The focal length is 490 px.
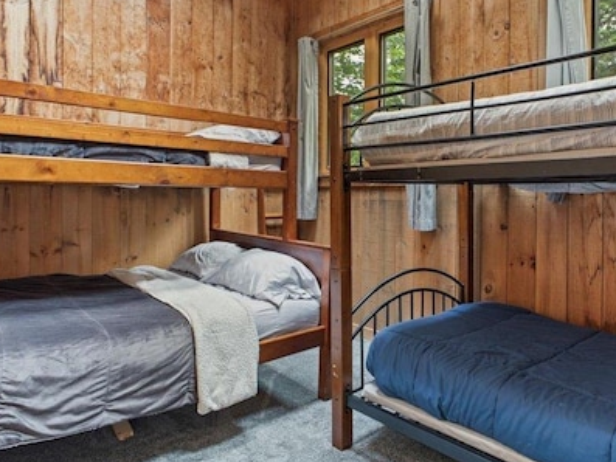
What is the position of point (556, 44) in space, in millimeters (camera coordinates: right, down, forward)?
(1177, -885, 2180)

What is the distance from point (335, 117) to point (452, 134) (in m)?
0.58

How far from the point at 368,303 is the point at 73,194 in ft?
6.85

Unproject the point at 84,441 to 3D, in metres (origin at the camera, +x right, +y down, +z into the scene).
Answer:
(-0.93, 0.88, 2.21)

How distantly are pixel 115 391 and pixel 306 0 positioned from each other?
10.7 ft

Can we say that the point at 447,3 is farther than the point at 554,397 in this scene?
Yes

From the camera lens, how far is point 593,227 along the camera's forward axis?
2246 millimetres

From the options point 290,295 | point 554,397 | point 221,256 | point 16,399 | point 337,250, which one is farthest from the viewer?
point 221,256

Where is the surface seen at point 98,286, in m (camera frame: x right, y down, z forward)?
(-1.12, 0.29, 2.78)

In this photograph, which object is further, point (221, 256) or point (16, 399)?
point (221, 256)

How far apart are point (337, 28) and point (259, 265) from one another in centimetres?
205

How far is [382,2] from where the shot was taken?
3.25 m

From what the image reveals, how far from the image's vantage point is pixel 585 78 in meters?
2.11

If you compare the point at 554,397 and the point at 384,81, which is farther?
the point at 384,81

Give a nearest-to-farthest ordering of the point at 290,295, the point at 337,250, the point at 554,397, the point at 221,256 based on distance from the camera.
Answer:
the point at 554,397, the point at 337,250, the point at 290,295, the point at 221,256

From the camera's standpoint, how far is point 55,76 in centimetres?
311

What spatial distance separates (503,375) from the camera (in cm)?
158

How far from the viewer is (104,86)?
3282mm

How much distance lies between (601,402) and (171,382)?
149 cm

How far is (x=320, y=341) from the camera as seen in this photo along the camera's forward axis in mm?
2524

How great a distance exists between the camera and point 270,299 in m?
2.45

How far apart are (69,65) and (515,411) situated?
313 cm

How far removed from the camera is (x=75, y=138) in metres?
2.18
